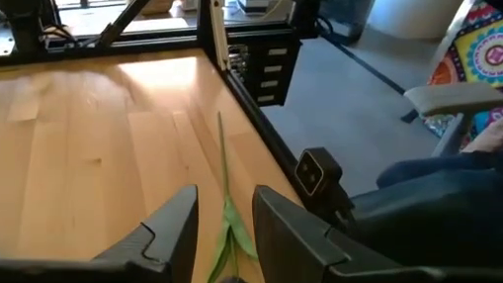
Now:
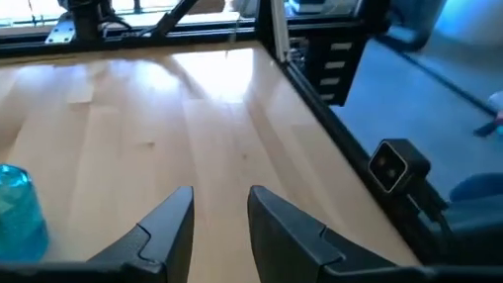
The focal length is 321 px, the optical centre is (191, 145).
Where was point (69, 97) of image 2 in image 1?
[12, 114]
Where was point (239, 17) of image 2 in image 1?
[183, 24]
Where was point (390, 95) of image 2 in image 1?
[331, 87]
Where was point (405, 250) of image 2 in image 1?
hidden
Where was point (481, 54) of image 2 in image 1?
[406, 47]
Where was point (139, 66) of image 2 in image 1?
[84, 78]
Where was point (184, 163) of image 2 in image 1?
[130, 178]
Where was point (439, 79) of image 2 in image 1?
[372, 70]
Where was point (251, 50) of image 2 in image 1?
[194, 59]
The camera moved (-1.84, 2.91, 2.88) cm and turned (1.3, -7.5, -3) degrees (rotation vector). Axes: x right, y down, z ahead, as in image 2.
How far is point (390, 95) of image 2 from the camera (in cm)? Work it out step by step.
Match in image 1: (331, 87)
Lens distortion: small
With the camera's turn undone = (331, 87) rotated by (-1.3, 7.5, 3) degrees = (387, 100)
Disparity in y = 100 - 95 = 5 px, too small to triangulate
Depth by eye ≈ 252.0 cm
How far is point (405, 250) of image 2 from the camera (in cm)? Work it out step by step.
Match in image 1: hidden, so can't triangulate
Depth by eye ≈ 32.1 cm
